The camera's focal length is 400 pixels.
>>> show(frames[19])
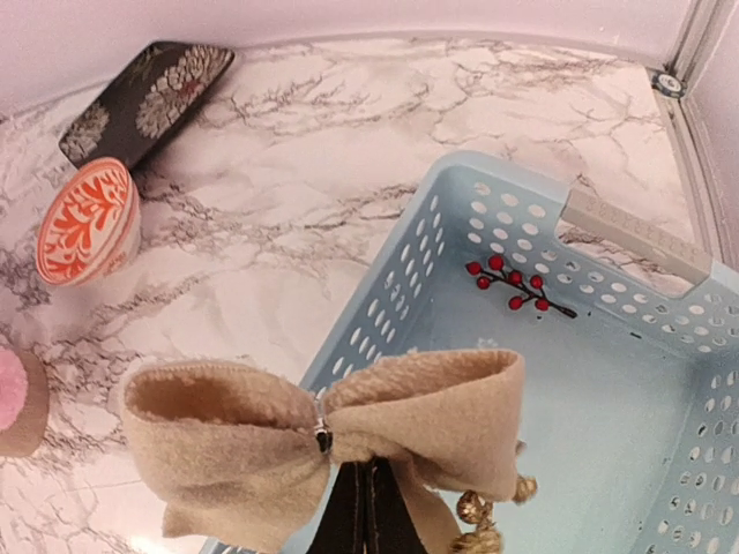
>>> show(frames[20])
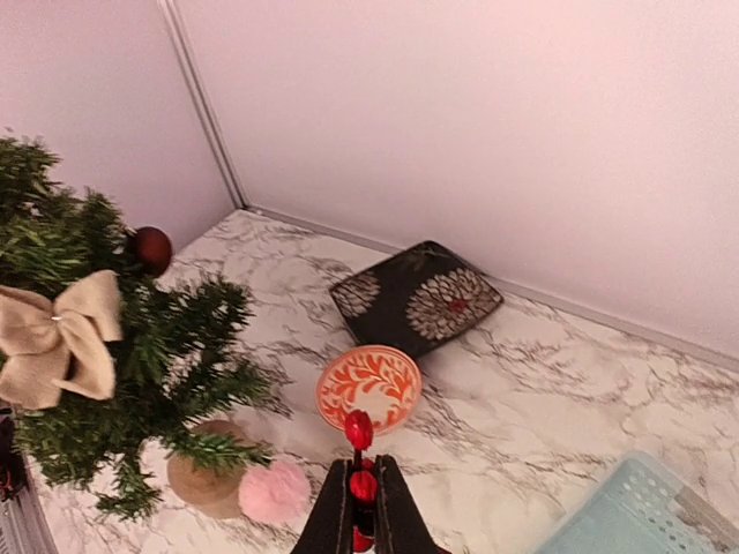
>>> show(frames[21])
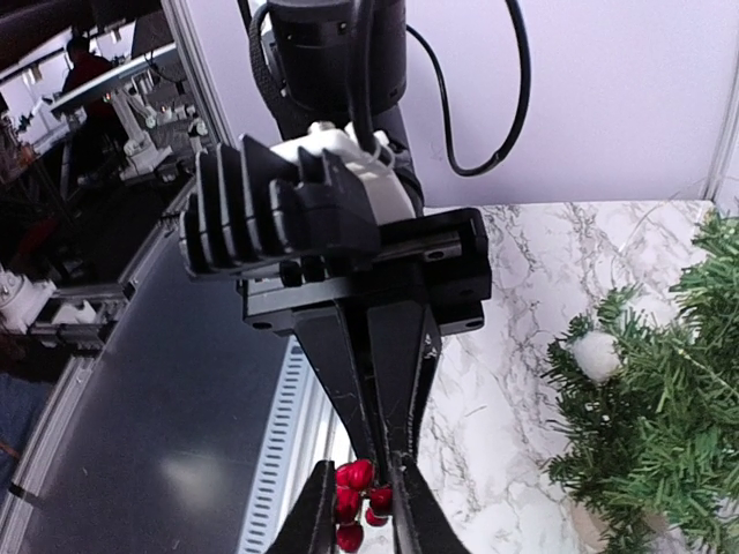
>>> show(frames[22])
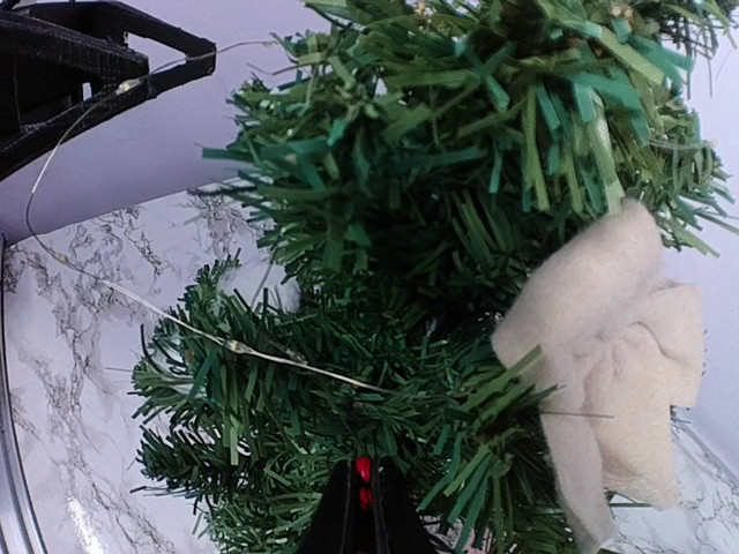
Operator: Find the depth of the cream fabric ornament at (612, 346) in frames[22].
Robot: From where the picture was taken, the cream fabric ornament at (612, 346) in frames[22] is about 3.7 in away.
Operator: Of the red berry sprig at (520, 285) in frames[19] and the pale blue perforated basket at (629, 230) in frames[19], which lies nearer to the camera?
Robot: Looking at the red berry sprig at (520, 285) in frames[19] and the pale blue perforated basket at (629, 230) in frames[19], what sits nearer the lens is the pale blue perforated basket.
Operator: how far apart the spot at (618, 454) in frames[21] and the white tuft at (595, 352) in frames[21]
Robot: The segment joining the spot at (618, 454) in frames[21] and the white tuft at (595, 352) in frames[21] has a length of 2.7 in.
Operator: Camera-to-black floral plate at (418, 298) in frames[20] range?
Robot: Seen from the camera, the black floral plate at (418, 298) in frames[20] lies at a depth of 22.4 in.
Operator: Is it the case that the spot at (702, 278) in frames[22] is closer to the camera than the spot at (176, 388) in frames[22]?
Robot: No.
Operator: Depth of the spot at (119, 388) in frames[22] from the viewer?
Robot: The image puts the spot at (119, 388) in frames[22] at a depth of 13.9 in.
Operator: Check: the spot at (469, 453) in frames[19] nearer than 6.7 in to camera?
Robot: Yes.
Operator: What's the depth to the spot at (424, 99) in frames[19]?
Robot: From the lens, the spot at (424, 99) in frames[19] is about 12.2 in away.
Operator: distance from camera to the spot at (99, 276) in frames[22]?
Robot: The z-distance from the camera to the spot at (99, 276) in frames[22] is 17.9 in.
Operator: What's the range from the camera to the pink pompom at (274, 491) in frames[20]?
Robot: The range from the camera to the pink pompom at (274, 491) in frames[20] is 11.4 in.
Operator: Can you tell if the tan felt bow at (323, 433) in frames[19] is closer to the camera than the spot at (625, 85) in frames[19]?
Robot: Yes.
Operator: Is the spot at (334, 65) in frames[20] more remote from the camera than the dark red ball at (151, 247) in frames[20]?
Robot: Yes.
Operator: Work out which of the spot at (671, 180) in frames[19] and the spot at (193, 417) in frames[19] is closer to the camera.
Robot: Looking at the spot at (671, 180) in frames[19] and the spot at (193, 417) in frames[19], what sits nearer the lens is the spot at (193, 417) in frames[19].
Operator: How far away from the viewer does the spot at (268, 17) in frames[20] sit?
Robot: From where the picture was taken, the spot at (268, 17) in frames[20] is about 22.2 in away.
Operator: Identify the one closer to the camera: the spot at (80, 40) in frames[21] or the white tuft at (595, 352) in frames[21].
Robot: Comparing how far the spot at (80, 40) in frames[21] and the white tuft at (595, 352) in frames[21] are from the camera, the nearer is the white tuft at (595, 352) in frames[21].
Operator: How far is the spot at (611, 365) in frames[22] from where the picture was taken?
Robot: The estimated depth of the spot at (611, 365) in frames[22] from the camera is 3.7 in.
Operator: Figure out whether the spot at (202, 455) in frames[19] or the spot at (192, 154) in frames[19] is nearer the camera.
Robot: Looking at the spot at (192, 154) in frames[19] and the spot at (202, 455) in frames[19], the camera sits closer to the spot at (202, 455) in frames[19].
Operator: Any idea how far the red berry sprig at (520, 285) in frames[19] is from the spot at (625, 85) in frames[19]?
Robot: The 3D distance between the red berry sprig at (520, 285) in frames[19] and the spot at (625, 85) in frames[19] comes to 9.4 in.
